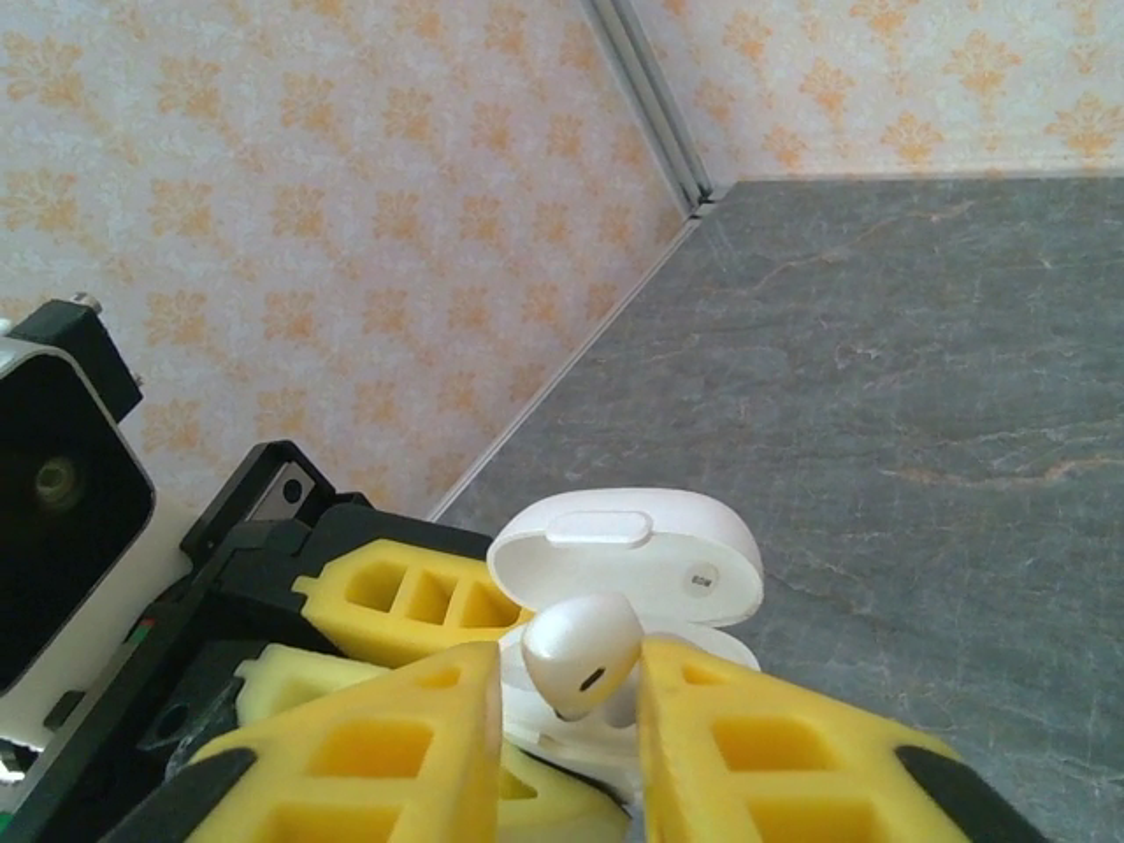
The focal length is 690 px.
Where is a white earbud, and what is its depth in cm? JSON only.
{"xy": [580, 645], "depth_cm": 9.4}
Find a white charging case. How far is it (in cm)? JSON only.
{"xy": [677, 552], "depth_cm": 10.1}
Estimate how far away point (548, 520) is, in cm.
11.0
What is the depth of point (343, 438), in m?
0.704
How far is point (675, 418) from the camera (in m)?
0.607
